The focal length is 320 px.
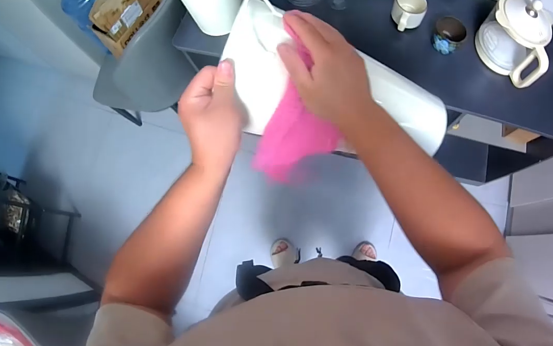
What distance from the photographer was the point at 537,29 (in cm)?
47.6

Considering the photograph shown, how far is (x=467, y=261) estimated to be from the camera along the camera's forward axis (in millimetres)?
286

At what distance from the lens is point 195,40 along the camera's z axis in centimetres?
79.7

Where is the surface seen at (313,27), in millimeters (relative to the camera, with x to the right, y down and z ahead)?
(41, -167, 338)

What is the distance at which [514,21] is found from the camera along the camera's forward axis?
19.26 inches

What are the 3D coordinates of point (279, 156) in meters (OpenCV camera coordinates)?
(0.003, -0.021, 0.409)

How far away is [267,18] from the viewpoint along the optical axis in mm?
350

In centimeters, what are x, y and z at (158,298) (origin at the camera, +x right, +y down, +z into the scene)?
(-14.3, 15.4, 34.6)

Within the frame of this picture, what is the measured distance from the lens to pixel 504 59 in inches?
23.61

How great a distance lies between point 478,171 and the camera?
1328mm

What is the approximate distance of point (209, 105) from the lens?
32.3 centimetres

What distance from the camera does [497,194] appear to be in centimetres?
139.0

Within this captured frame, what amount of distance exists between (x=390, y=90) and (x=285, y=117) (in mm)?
154
